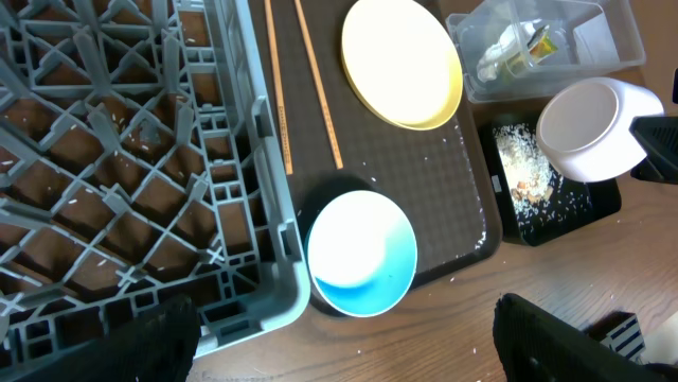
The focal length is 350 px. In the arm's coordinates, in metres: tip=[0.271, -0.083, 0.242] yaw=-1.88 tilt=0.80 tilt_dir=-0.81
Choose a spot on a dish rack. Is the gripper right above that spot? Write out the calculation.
Dish rack: pixel (146, 212)
Spot straight below the gripper: (220, 283)
Gap right in the image ≈ -0.064 m
Gap up in the image ≈ 0.058 m
Image right, in the arm's axes = (cos(yaw), sin(yaw)) = (cos(-1.88), sin(-1.88)) = (-0.304, -0.953)
Image up, in the arm's axes = (-sin(yaw), cos(yaw)) = (0.953, -0.304)
Move = gap right × image right + gap up × image up = -0.064 × (-0.304, -0.953) + 0.058 × (0.953, -0.304) = (0.075, 0.043) m
New position = tip + move = (0.271, -0.083) + (0.075, 0.043) = (0.346, -0.040) m
Distance to move = √(0.075² + 0.043²) = 0.086 m
Lined up (within 0.02 m)? 0.086 ≥ 0.02, so no
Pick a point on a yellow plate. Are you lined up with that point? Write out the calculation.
Yellow plate: pixel (398, 52)
Spot straight below the gripper: (220, 283)
Gap right in the image ≈ 0.198 m
Gap up in the image ≈ 0.293 m
Image right, in the arm's axes = (cos(yaw), sin(yaw)) = (cos(-1.88), sin(-1.88)) = (-0.304, -0.953)
Image up, in the arm's axes = (-sin(yaw), cos(yaw)) = (0.953, -0.304)
Move = gap right × image right + gap up × image up = 0.198 × (-0.304, -0.953) + 0.293 × (0.953, -0.304) = (0.219, -0.278) m
New position = tip + move = (0.271, -0.083) + (0.219, -0.278) = (0.490, -0.361) m
Distance to move = √(0.219² + (-0.278)²) = 0.354 m
Lined up (within 0.02 m)? 0.354 ≥ 0.02, so no
